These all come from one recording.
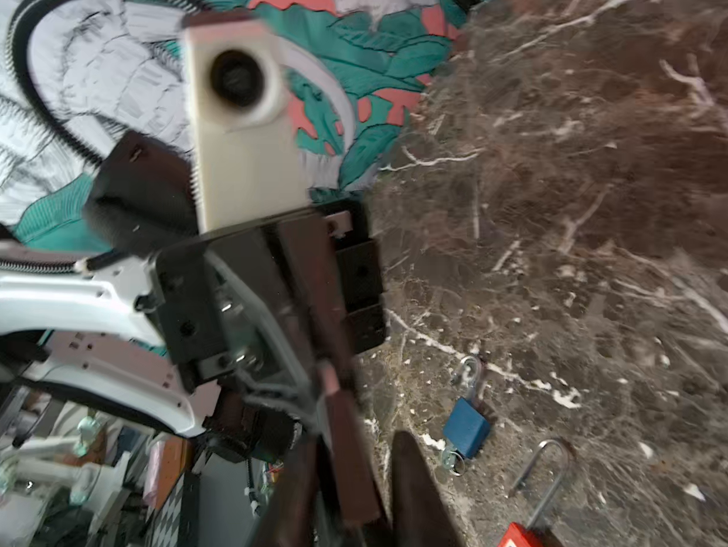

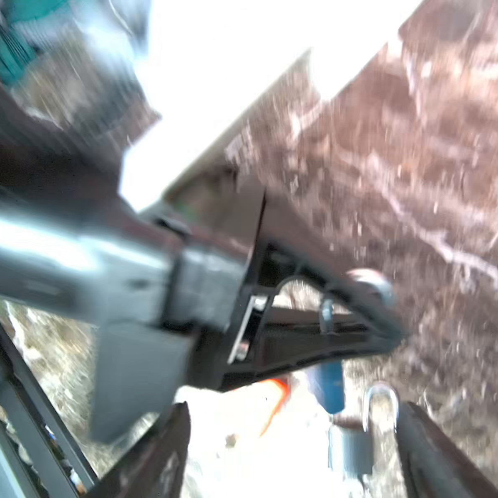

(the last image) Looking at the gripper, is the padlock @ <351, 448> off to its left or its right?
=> right
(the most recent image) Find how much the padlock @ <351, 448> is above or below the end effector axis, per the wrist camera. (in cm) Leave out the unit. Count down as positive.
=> 11.7
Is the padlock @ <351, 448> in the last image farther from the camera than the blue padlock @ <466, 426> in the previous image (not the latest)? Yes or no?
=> no
